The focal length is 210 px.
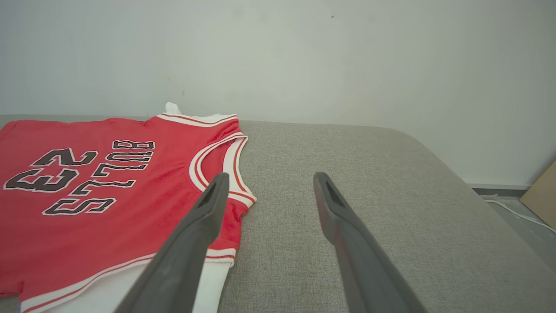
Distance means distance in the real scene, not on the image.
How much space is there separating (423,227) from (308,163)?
15.8 centimetres

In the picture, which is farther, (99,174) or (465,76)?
(465,76)

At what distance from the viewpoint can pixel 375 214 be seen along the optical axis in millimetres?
247

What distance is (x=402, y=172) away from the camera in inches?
12.79

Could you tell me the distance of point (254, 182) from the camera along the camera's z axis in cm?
26.9

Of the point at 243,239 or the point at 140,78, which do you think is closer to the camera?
the point at 243,239

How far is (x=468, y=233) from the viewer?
9.33 inches

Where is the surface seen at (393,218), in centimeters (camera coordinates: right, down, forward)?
(13.3, 7.3, 24.5)

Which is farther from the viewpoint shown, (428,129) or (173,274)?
(428,129)

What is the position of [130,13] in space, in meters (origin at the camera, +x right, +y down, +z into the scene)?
(-0.337, -0.326, 0.476)

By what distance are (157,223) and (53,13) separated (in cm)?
63.2

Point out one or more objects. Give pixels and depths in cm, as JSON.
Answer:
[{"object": "garment", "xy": [87, 186], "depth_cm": 23.9}]

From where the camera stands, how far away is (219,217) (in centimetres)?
8.8

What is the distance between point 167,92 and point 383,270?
2.131 feet

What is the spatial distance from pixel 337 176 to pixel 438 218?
0.13 metres

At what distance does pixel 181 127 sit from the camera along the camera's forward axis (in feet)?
1.21

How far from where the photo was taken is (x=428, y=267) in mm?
200

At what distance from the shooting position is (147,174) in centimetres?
26.1
